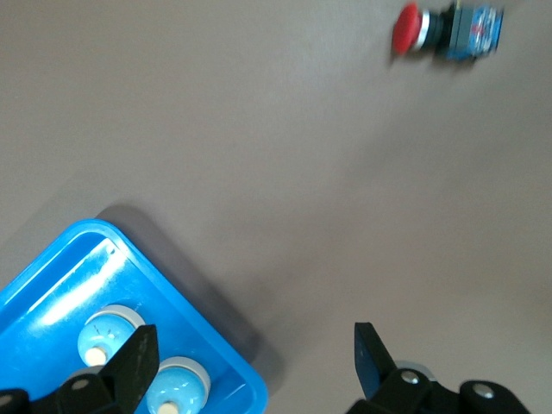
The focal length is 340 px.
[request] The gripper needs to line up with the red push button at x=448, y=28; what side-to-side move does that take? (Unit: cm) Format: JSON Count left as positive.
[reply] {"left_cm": -15}
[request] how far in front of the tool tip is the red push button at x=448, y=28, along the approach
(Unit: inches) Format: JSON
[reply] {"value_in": 5}
